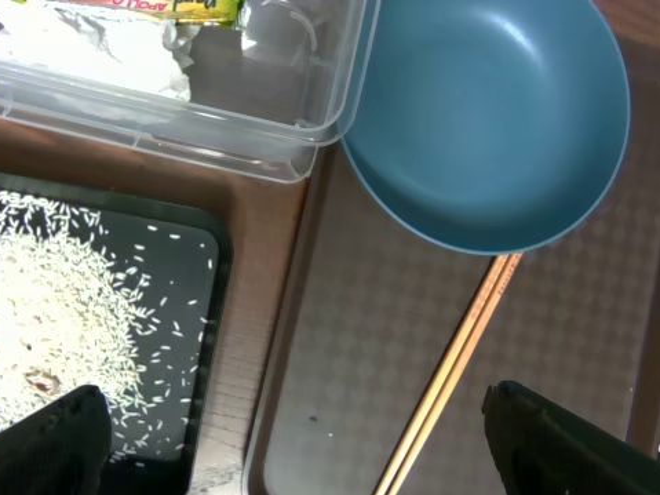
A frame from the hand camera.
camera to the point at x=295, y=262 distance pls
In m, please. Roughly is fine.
Estimated at 0.31 meters.
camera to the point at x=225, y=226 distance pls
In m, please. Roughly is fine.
Estimated at 0.30 meters.
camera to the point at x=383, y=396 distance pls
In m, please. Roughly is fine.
Estimated at 0.32 meters.
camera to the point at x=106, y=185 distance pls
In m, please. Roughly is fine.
Estimated at 0.29 meters.
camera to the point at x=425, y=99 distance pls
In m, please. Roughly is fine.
Estimated at 0.34 meters.
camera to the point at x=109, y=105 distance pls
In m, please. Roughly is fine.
Estimated at 0.23 meters.
